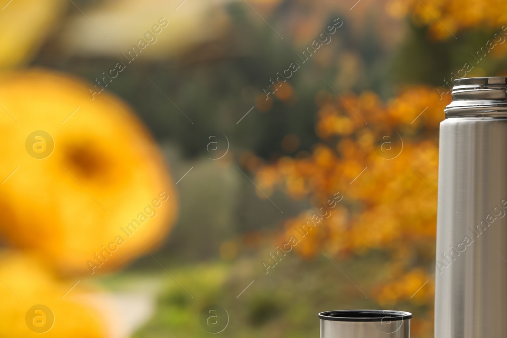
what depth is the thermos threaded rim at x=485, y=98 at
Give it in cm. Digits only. 73.5
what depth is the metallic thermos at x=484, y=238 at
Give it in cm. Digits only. 72.5
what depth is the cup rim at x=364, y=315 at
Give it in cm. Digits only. 74.5
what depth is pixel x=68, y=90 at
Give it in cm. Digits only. 32.9
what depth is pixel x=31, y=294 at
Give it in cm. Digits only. 33.4
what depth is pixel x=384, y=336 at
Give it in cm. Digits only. 69.8
